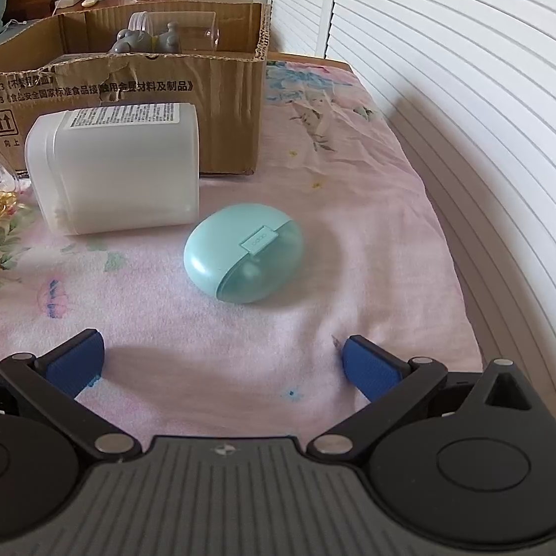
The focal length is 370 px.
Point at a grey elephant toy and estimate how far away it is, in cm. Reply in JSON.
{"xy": [128, 41], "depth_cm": 28.5}
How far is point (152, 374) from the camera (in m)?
0.14
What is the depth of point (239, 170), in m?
0.22
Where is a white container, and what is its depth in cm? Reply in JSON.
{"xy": [119, 166], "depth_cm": 16.3}
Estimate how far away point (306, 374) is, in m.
0.14
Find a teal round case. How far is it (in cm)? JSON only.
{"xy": [243, 251], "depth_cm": 16.1}
